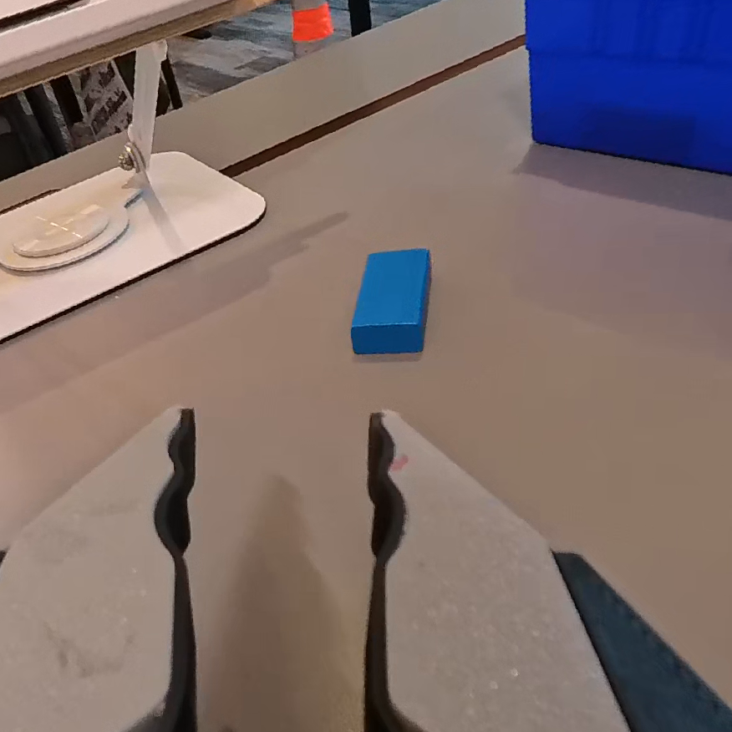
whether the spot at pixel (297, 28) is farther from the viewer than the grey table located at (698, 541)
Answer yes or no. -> Yes.
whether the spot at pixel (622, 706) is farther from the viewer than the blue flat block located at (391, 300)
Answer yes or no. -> No.
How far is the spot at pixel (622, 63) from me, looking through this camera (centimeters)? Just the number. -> 38.7
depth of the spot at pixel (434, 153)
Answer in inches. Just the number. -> 18.1
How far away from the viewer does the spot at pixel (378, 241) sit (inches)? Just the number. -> 14.9
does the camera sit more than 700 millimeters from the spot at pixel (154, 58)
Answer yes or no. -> No.
